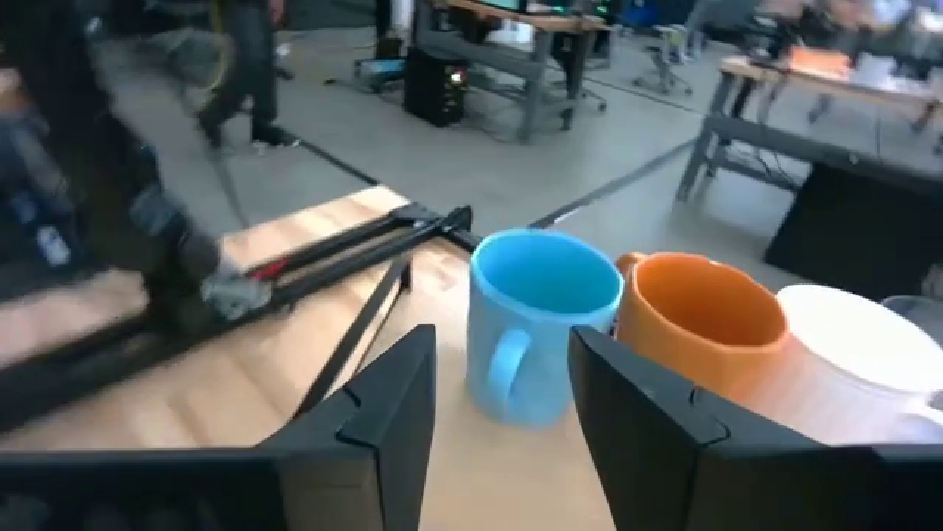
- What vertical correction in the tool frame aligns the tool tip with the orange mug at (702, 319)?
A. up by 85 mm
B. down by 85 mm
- B.
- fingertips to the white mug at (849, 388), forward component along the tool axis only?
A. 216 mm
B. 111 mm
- B.
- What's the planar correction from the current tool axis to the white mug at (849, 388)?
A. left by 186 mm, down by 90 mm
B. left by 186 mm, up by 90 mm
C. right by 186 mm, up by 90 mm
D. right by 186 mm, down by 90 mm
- D.
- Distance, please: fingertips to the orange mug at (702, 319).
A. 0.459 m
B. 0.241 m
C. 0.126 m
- B.
